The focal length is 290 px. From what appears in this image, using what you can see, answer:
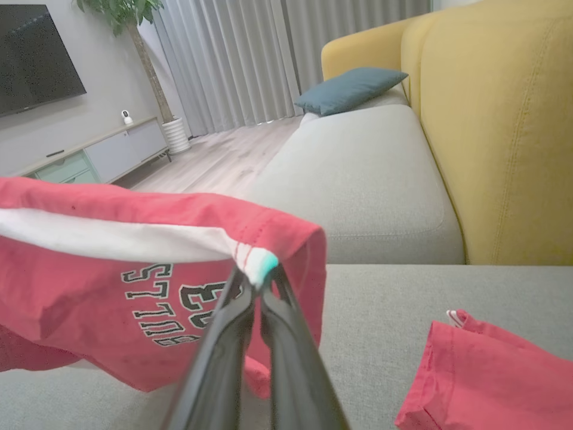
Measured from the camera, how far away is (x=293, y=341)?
68 mm

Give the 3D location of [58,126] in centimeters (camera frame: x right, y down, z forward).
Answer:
(-193.7, -76.6, 234.9)

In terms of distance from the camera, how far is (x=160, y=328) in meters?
0.14

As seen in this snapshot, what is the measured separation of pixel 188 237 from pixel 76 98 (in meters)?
3.24

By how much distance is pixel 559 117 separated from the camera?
15.72 inches

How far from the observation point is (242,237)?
0.09 meters

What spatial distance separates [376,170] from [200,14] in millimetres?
3760

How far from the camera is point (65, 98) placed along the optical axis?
2365 mm

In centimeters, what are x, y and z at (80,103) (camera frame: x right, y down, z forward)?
(-188.1, -103.5, 256.6)

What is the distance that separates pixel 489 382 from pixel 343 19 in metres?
3.76

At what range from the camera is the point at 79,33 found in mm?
2601

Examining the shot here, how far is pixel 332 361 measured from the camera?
12.62 inches

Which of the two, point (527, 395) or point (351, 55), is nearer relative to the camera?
point (527, 395)

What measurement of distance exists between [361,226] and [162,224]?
1.864ft

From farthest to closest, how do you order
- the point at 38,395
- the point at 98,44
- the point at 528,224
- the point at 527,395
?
the point at 98,44 → the point at 528,224 → the point at 38,395 → the point at 527,395

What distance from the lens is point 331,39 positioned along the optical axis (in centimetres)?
339.1

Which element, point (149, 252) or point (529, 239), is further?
point (529, 239)

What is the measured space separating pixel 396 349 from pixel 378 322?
0.138ft

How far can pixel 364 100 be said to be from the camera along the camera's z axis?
1615 mm

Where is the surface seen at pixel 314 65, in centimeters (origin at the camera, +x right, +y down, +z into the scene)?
(30.9, -171.1, 355.3)

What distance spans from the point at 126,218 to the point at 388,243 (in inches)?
22.19

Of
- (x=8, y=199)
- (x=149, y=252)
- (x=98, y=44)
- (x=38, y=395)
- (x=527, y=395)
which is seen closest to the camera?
(x=149, y=252)
